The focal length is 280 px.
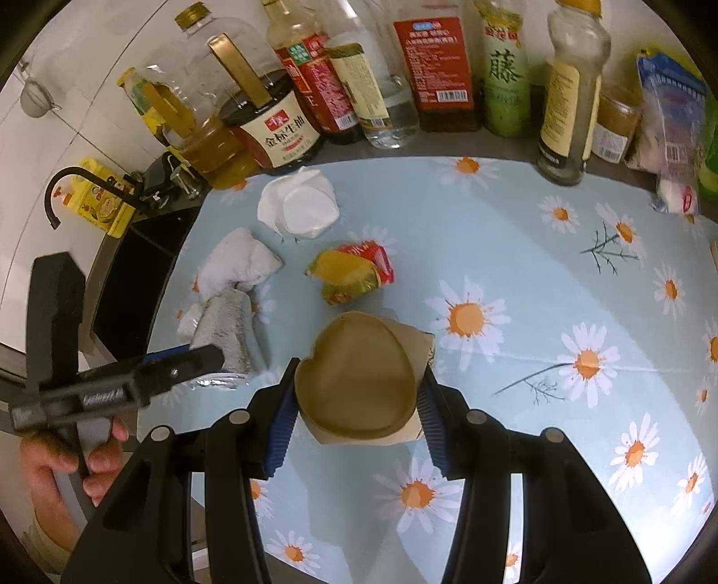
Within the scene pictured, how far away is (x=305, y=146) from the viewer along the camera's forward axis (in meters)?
0.29

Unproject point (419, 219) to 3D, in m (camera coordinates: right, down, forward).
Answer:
(0.057, -0.070, 0.234)

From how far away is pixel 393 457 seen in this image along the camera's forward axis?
175 mm

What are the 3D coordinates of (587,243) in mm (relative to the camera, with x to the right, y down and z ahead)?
(198, -47, 171)

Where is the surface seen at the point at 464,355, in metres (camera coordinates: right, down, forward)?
(0.077, 0.041, 0.184)

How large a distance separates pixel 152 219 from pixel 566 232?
28.60 inches

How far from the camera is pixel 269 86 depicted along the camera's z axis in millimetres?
225

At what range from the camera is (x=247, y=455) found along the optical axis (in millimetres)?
63

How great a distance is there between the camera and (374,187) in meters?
0.26

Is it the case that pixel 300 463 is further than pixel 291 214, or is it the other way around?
pixel 291 214

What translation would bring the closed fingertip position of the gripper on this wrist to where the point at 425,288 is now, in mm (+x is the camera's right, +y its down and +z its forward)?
(53, -44, 82)

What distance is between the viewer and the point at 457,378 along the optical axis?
18.0 cm

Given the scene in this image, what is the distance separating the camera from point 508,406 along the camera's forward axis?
6.28 inches

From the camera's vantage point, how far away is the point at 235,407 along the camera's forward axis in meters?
0.23

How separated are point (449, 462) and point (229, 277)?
238 millimetres

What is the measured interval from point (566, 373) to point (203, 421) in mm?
338

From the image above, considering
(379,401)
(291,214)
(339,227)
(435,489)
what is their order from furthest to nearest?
1. (339,227)
2. (291,214)
3. (435,489)
4. (379,401)

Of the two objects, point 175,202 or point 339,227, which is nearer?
point 339,227

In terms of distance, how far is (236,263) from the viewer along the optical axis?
0.24 meters

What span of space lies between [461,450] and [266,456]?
0.05m

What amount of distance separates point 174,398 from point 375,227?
1.000 ft

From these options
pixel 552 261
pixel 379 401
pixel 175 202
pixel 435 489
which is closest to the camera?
pixel 379 401

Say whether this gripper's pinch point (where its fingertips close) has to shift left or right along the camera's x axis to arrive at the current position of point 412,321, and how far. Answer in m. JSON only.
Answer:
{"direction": "right", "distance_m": 0.042}

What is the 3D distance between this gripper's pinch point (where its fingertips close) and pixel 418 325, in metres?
0.09

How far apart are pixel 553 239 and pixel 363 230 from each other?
172 mm

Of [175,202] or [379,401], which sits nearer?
[379,401]

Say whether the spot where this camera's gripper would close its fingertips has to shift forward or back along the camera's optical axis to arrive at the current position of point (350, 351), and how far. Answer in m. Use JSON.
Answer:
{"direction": "back", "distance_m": 0.029}
